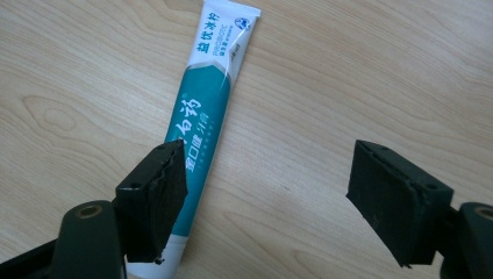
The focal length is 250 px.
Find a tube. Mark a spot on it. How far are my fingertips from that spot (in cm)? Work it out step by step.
Where the fingertips would meet: pixel (266, 154), depth: about 11.2 cm
Tube: pixel (200, 116), depth: about 15.7 cm
Forward = object depth - fingertip depth = 15.7 - 11.2 = 4.5 cm
Right of the fingertips: about -3.7 cm
Down from the fingertips: about -2.0 cm
Straight-line distance = sqrt(forward^2 + right^2 + down^2) = sqrt(4.5^2 + (-3.7)^2 + (-2.0)^2) = 6.2 cm
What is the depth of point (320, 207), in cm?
16.7
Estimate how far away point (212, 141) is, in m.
0.158
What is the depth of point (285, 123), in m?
0.182
